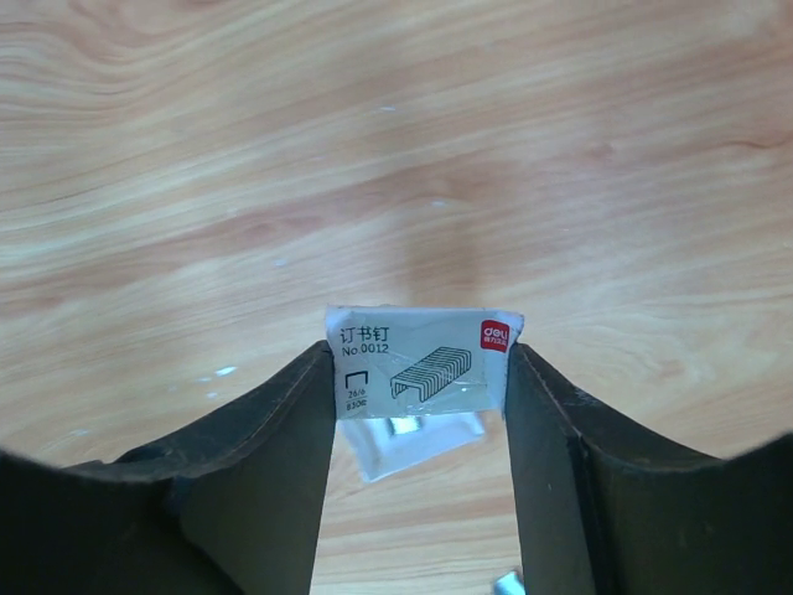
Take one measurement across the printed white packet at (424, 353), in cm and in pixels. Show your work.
Real size ≈ 2.9 cm
Edges: (424, 309), (424, 414)
Size in the image = 414 − 309 = 105 px
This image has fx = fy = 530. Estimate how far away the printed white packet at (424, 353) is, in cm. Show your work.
Depth = focal length × real size / size in the image = 530 × 2.9 / 105 = 14.6 cm
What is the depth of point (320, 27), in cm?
19.7
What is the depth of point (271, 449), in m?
0.085
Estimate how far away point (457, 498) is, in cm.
23.1
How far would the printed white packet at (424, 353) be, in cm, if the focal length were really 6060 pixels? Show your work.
Depth = focal length × real size / size in the image = 6060 × 2.9 / 105 = 167.4 cm
